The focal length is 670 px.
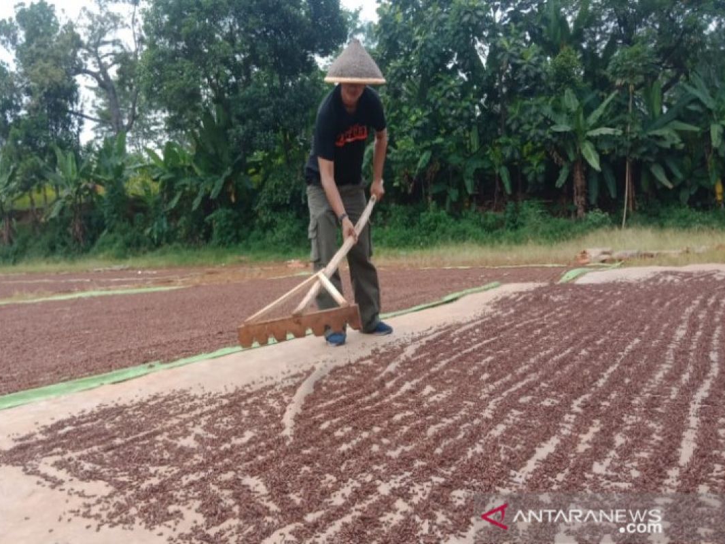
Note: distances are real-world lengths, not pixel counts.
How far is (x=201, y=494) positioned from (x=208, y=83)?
13.2 metres

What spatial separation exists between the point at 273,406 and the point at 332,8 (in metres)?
13.6

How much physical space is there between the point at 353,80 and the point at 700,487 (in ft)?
7.68

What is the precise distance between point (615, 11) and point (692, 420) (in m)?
12.1

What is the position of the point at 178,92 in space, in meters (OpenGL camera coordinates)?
(-3.69, 3.59, -13.34)

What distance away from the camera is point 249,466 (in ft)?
6.60

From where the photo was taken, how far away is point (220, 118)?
47.1 ft

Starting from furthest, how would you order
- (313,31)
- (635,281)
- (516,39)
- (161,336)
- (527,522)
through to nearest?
(313,31), (516,39), (635,281), (161,336), (527,522)

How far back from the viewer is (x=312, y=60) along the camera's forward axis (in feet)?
49.0

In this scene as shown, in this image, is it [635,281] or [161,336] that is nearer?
[161,336]

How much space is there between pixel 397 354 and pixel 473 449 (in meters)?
1.24

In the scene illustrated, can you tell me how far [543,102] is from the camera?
12204 mm

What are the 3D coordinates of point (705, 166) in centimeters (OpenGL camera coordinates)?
(626, 193, -1235)

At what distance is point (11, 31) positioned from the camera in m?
20.3

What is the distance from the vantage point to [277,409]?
8.35 feet

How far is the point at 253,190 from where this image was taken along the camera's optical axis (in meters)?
15.7

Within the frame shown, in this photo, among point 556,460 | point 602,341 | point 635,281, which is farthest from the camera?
point 635,281

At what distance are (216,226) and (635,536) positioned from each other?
14.9 metres

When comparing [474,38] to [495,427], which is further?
[474,38]

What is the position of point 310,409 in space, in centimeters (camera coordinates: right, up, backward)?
(-20, -52, -253)

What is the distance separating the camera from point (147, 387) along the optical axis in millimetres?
2953

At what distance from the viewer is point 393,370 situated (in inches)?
119

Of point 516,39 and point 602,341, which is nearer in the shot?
point 602,341
